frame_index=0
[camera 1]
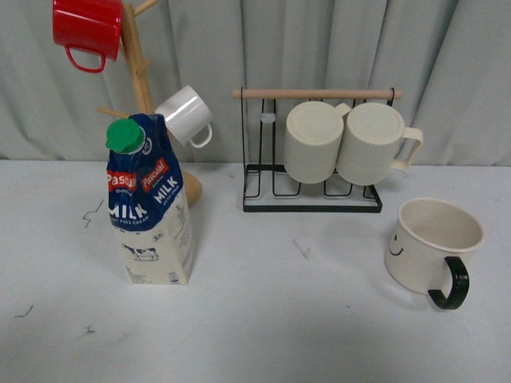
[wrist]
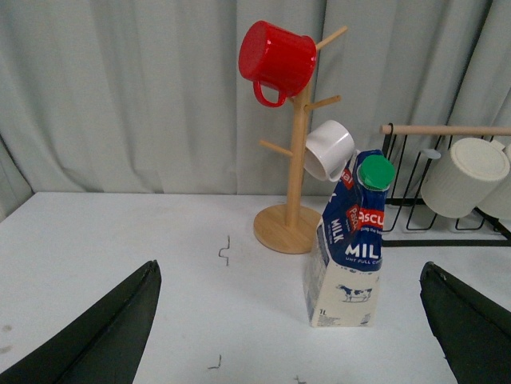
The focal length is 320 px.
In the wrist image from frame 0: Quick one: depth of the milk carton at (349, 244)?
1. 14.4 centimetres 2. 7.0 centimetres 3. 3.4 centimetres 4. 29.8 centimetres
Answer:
4
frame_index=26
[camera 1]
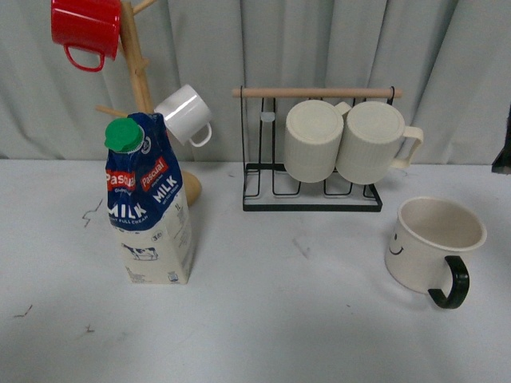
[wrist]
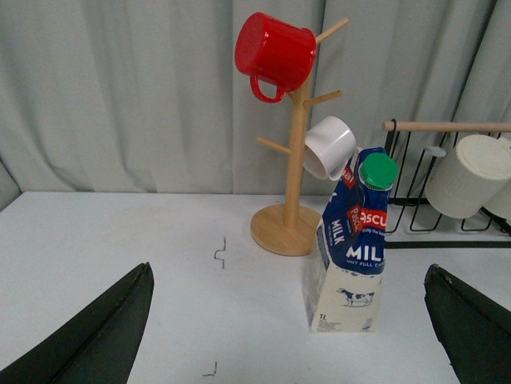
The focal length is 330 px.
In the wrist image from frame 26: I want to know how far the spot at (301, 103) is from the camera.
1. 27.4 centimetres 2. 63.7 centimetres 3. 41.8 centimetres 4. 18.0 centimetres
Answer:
3
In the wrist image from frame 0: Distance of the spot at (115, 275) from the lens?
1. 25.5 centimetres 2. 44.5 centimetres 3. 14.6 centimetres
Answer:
2
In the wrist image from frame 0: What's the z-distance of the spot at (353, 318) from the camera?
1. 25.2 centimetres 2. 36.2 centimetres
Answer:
2
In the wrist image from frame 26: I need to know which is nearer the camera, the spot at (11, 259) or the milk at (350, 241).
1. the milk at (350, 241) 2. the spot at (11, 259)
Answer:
1
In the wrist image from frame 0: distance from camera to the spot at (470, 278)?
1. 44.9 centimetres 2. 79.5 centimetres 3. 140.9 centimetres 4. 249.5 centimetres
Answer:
1
